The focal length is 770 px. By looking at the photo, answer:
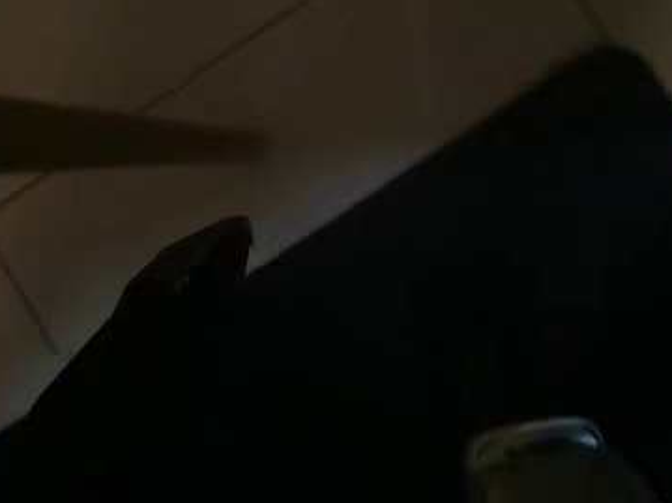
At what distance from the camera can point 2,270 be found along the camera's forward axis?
0.654 metres

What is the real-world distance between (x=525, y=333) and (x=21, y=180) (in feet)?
1.384

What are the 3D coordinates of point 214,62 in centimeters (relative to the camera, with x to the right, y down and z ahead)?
(-9.7, -15.2, 61.6)

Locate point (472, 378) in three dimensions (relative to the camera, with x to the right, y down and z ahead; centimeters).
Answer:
(10.0, 9.3, 56.3)

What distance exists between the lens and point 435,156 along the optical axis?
0.580 m

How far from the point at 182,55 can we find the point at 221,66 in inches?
1.39

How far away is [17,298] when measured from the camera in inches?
25.67

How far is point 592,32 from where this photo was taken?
22.17 inches

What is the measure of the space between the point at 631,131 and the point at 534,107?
77 millimetres

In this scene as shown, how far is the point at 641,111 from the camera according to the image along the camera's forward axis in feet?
1.821

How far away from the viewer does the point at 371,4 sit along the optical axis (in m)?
0.592

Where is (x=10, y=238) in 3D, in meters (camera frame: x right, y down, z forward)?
(-0.260, -0.012, 0.652)

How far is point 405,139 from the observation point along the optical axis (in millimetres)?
586

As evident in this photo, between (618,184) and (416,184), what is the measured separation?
15.4cm

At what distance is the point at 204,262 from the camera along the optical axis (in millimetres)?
95

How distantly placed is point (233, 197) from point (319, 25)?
0.152m

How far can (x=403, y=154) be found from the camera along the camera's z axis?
58.6 centimetres

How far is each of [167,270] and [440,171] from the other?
502 millimetres
